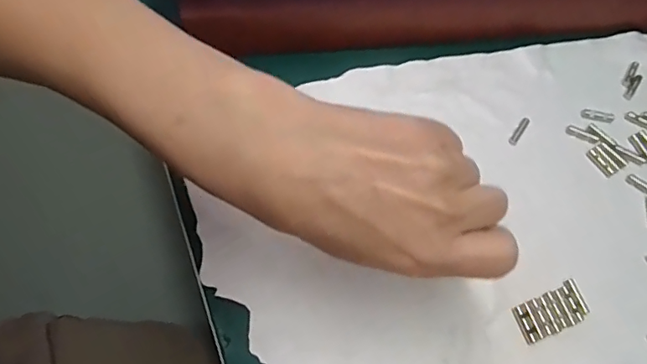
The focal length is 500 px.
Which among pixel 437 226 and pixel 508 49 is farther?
pixel 508 49

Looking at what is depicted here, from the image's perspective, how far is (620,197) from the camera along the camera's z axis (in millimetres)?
291

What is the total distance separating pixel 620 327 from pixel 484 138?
0.438 feet

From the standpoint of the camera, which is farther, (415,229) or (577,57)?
(577,57)

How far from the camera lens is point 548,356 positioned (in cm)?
25.2

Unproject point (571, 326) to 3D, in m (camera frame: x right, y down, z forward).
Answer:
(0.135, 0.078, 0.259)

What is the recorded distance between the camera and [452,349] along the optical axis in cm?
25.6

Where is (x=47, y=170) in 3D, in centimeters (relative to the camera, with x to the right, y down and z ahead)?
(-53.4, -2.1, 102.1)

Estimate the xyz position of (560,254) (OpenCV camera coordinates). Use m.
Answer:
(0.138, 0.042, 0.277)

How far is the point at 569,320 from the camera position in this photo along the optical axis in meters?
0.259

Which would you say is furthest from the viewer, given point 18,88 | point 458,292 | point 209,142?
point 18,88

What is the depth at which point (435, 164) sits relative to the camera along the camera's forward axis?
0.617 feet

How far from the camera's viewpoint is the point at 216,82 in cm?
18.5

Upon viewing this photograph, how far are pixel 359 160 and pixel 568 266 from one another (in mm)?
164

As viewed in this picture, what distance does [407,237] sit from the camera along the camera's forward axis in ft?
0.616

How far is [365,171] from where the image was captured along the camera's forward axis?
18.5 centimetres

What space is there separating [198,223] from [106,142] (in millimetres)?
829

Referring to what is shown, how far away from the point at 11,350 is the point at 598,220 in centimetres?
42.9

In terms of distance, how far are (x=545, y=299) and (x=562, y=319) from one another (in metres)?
0.013

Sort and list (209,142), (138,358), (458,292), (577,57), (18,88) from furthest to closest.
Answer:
1. (18,88)
2. (138,358)
3. (577,57)
4. (458,292)
5. (209,142)

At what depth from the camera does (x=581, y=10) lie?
1.116 ft

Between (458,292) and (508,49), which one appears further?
(508,49)

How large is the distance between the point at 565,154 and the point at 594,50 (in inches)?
3.56
